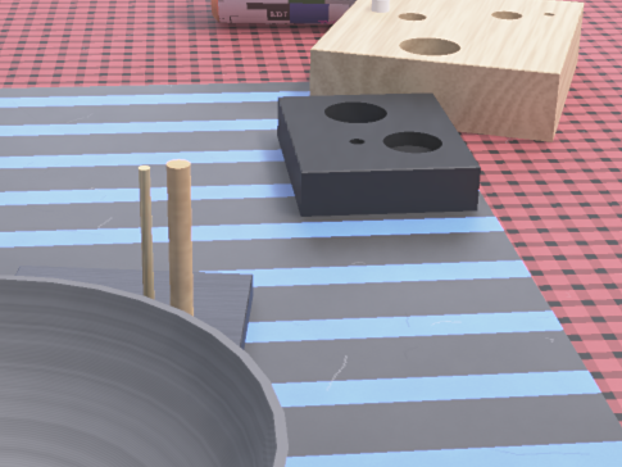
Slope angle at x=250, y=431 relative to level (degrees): 62°
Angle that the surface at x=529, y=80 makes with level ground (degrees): 90°
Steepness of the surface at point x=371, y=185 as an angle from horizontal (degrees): 90°
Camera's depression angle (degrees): 25°
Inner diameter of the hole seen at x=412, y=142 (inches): 1 in
